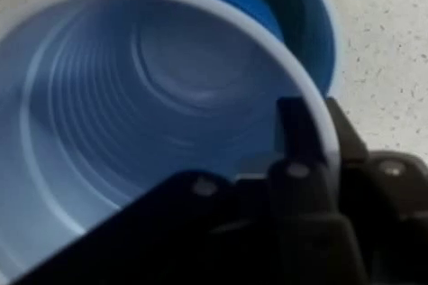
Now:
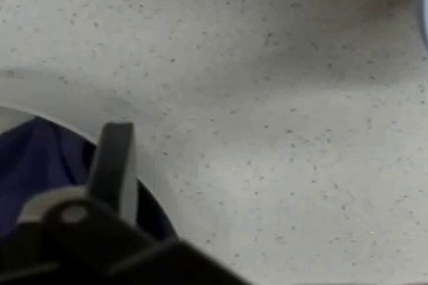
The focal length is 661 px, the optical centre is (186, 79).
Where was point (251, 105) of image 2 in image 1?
out of view
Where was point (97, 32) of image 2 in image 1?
out of view
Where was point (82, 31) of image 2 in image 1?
out of view
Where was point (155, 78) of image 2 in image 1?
out of view
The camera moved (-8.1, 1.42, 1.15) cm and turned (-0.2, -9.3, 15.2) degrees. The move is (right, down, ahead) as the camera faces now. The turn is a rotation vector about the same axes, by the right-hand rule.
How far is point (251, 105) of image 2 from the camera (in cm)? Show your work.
Match in image 1: out of view, so can't triangulate
Estimated depth ≈ 37.2 cm
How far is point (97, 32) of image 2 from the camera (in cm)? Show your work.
Match in image 1: out of view, so can't triangulate
Estimated depth ≈ 36.3 cm
